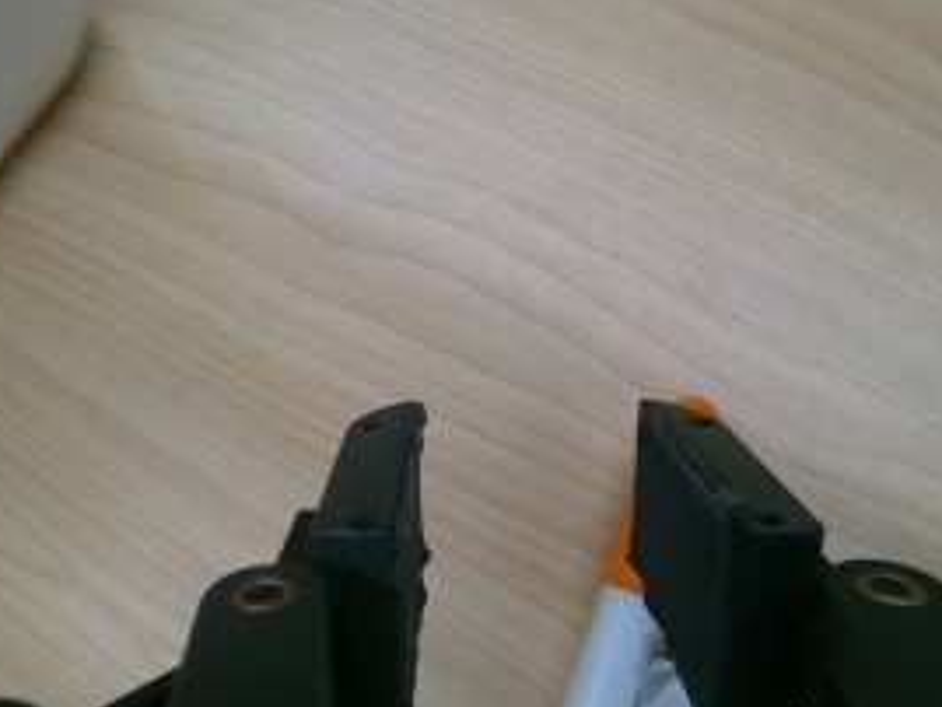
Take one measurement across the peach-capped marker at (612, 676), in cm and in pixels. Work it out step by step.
Physical size ≈ 1.3 cm
Opposite edges: (580, 667), (637, 684)
Size in pixels = sqrt((637 - 580)^2 + (684 - 667)^2) = 59 px
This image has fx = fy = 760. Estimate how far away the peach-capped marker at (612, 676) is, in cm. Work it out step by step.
Depth = focal length * physical size / size in pixels = 760 * 1.3 / 59 = 16.7 cm
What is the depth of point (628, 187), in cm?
20.1
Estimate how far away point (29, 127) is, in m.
0.214
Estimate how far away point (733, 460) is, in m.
0.084
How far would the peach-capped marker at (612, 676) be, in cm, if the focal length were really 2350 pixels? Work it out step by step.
Depth = focal length * physical size / size in pixels = 2350 * 1.3 / 59 = 51.8 cm
